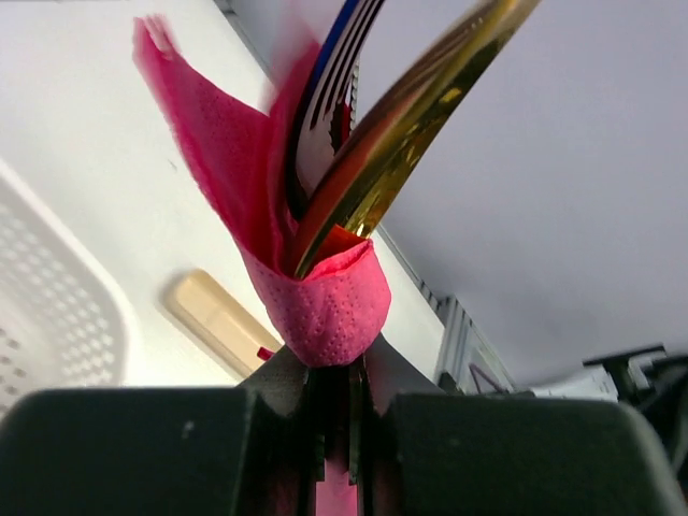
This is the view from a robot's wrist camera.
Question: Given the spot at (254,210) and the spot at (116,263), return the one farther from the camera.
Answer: the spot at (116,263)

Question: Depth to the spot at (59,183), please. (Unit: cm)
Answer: roughly 36.6 cm

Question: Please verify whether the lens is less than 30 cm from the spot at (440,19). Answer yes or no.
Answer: no

